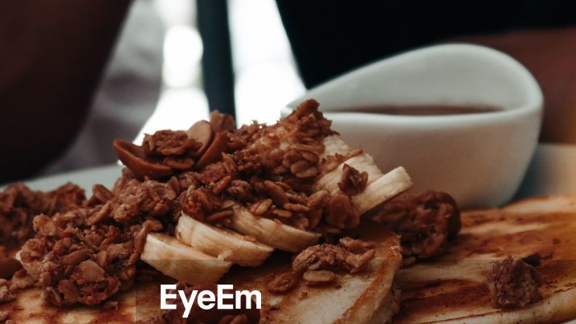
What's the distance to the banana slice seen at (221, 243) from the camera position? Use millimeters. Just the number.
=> 419
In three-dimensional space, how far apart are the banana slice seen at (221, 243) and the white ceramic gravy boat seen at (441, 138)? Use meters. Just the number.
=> 0.143
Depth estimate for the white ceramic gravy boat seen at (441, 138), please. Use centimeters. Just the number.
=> 53.3
